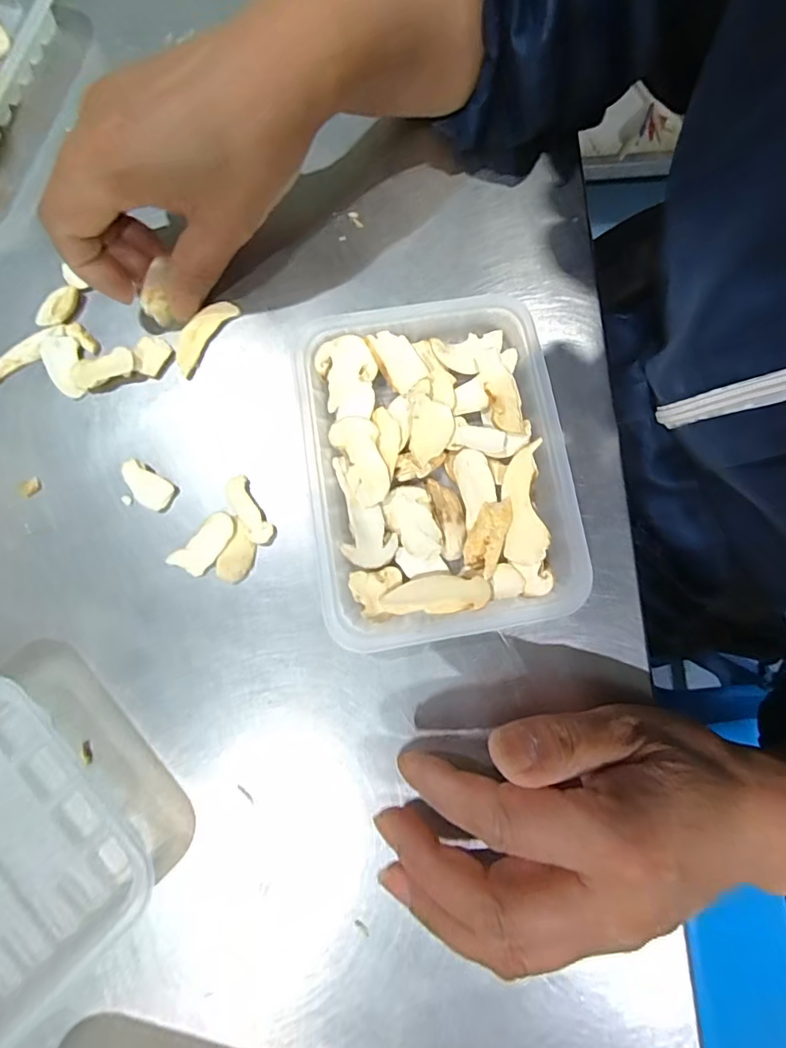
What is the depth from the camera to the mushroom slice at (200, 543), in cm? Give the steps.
Opposite edges: (179, 568), (232, 517)
Actual span across the view: about 3.7 cm
Apparent span = sqrt((232 - 179)^2 + (568 - 517)^2) = 74 px
Focal length: about 490 px
Depth = focal length * actual span / apparent span = 490 * 3.7 / 74 = 24.5 cm
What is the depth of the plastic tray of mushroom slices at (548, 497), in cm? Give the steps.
Opposite edges: (410, 304), (464, 635)
Actual span across the view: about 17.2 cm
Apparent span = sqrt((464 - 410)^2 + (635 - 304)^2) = 335 px
Depth = focal length * actual span / apparent span = 490 * 17.2 / 335 = 25.2 cm
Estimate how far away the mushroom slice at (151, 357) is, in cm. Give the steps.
Opposite edges: (153, 336), (154, 378)
Actual span across the view: about 2.3 cm
Apparent span = sqrt((154 - 153)^2 + (378 - 336)^2) = 42 px
Depth = focal length * actual span / apparent span = 490 * 2.3 / 42 = 26.8 cm
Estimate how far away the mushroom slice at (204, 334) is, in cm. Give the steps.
Opposite edges: (235, 304), (182, 374)
Actual span across the view: about 4.8 cm
Apparent span = sqrt((235 - 182)^2 + (374 - 304)^2) = 88 px
Depth = focal length * actual span / apparent span = 490 * 4.8 / 88 = 26.7 cm
